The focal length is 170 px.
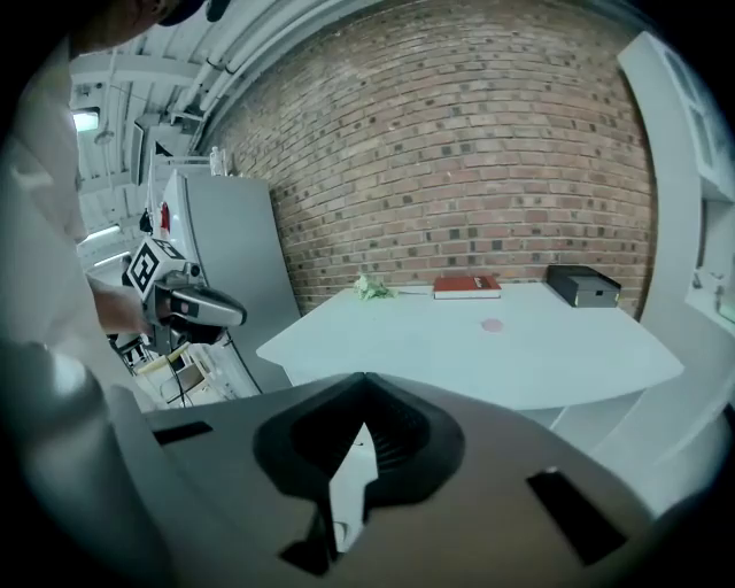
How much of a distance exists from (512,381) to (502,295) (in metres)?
0.42

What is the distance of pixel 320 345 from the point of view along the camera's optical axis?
49.0 centimetres

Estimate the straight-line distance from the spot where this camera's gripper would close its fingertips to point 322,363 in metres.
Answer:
0.35

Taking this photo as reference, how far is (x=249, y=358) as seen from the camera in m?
0.81

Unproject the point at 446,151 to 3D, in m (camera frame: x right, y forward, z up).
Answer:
(0.321, 0.571, 0.578)

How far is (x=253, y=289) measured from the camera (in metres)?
0.86

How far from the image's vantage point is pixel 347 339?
50.1 cm

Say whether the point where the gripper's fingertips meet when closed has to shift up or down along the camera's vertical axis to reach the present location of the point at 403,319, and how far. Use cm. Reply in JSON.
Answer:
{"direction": "down", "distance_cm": 4.4}

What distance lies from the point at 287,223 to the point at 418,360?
1100mm

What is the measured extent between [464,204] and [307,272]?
0.97 m

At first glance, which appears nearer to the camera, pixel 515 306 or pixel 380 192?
pixel 515 306

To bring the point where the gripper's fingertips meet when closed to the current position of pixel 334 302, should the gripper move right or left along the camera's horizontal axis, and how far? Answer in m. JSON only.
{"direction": "left", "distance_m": 0.156}

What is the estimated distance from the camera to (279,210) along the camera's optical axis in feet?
3.37

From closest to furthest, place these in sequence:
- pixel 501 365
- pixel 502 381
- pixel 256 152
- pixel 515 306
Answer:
pixel 502 381 → pixel 501 365 → pixel 515 306 → pixel 256 152

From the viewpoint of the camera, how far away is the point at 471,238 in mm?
662

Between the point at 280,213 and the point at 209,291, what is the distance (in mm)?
1019

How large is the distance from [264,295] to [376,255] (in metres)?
0.68

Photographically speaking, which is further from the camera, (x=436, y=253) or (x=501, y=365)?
(x=436, y=253)

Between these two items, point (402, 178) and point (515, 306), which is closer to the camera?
point (515, 306)

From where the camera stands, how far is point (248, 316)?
2.706 ft

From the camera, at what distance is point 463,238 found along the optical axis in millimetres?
676

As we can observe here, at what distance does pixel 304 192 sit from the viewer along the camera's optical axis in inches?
35.60

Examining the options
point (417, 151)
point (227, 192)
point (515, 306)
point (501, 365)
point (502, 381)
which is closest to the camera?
point (502, 381)

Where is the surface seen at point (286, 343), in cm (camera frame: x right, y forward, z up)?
(-26.8, 52.1, -17.6)

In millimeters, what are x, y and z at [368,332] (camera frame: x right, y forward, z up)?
(-3, 519, -129)

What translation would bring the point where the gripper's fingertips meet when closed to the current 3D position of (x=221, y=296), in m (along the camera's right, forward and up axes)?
(-0.230, 0.122, 0.042)

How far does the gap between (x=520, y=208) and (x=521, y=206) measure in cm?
1.1
